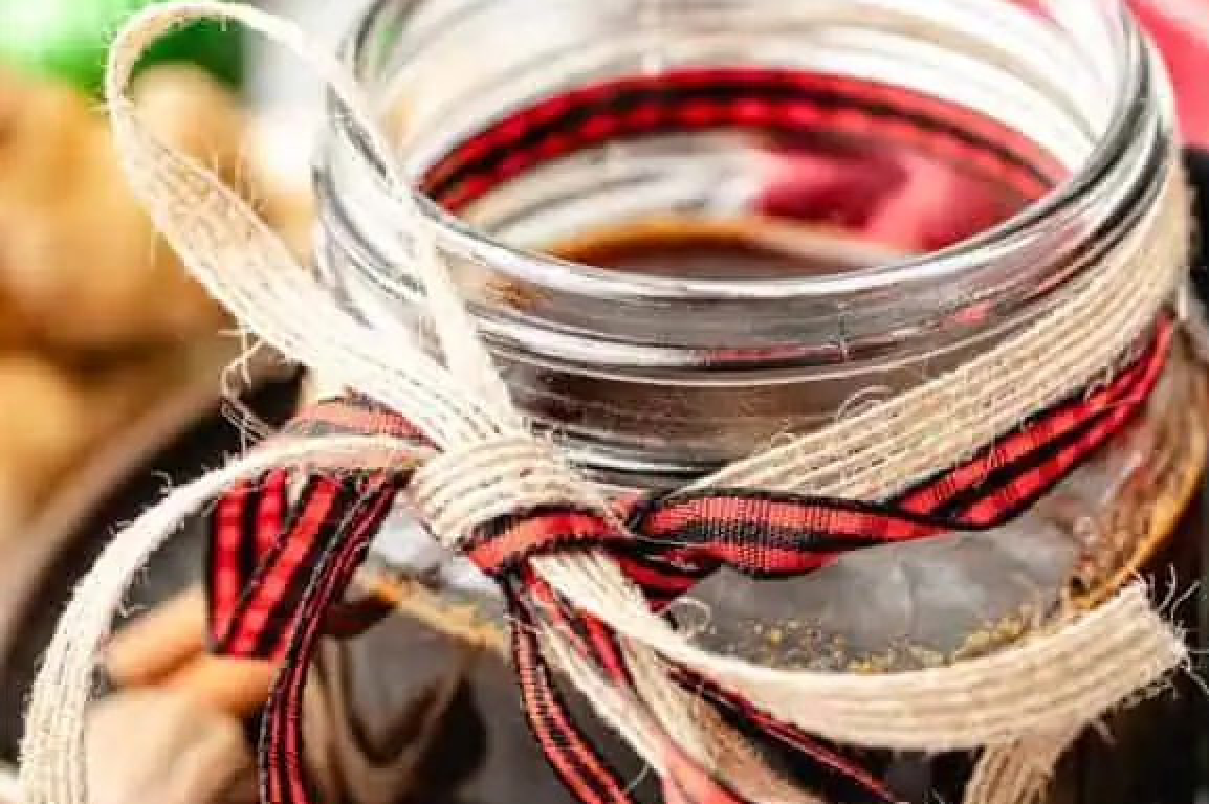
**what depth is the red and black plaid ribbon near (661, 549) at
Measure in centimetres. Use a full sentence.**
The distance from the camera to the red and black plaid ribbon near (661, 549) is 29.8 cm.

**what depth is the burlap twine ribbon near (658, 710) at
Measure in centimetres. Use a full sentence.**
The distance from the camera to the burlap twine ribbon near (658, 710) is 29.5 cm.

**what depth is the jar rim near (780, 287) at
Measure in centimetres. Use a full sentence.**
The distance from the camera to the jar rim near (780, 287) is 30.2 cm.

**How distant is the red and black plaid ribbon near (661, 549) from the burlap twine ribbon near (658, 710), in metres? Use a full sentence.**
Going straight from the burlap twine ribbon near (658, 710) to the red and black plaid ribbon near (661, 549) covers 0.013 m.

